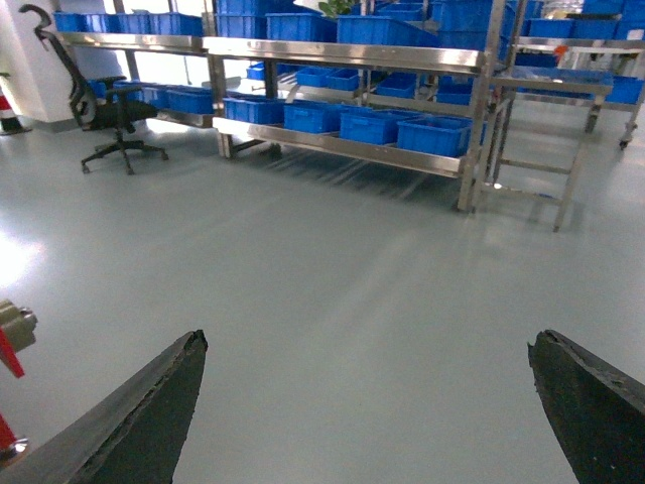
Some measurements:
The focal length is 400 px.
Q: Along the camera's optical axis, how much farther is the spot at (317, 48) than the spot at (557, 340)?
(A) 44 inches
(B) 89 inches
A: (B)
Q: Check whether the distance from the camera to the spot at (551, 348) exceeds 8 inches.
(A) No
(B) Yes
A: (A)
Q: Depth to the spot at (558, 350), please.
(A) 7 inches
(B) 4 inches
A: (B)
